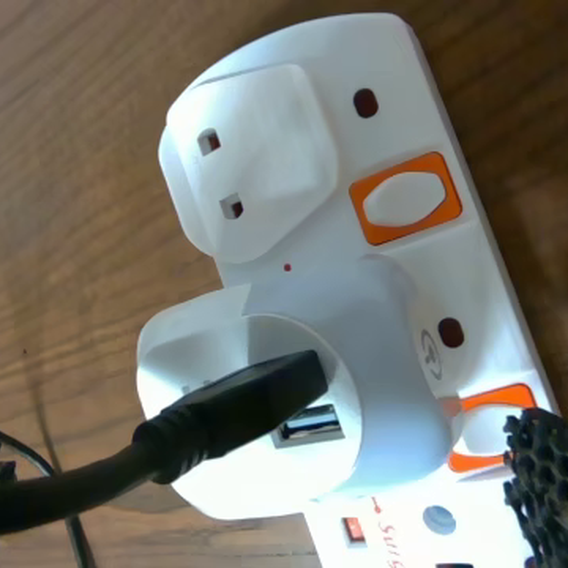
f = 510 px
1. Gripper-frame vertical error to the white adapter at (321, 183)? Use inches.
1.7 inches up.
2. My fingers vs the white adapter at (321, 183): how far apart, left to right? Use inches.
0.8 inches to the right.
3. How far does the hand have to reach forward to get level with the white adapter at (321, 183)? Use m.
Around 0.046 metres.
